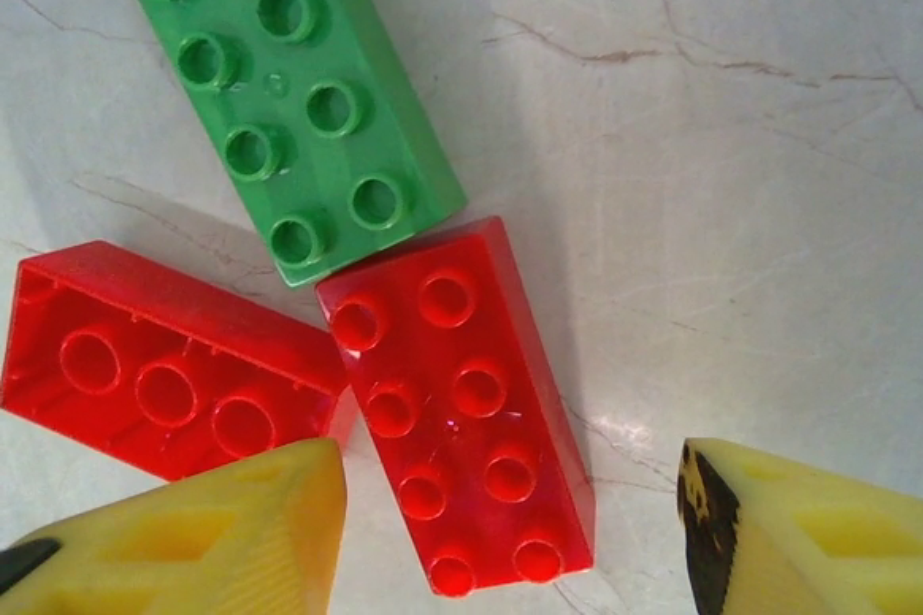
Looking at the image, the green brick at (287,70) is positioned relative to the overturned red brick at (165,360) in this vertical direction: up.
In image terms, to be aligned with the gripper, the green brick at (287,70) must travel to the right.
The gripper is, relative to the overturned red brick at (165,360) in this image, on the right.
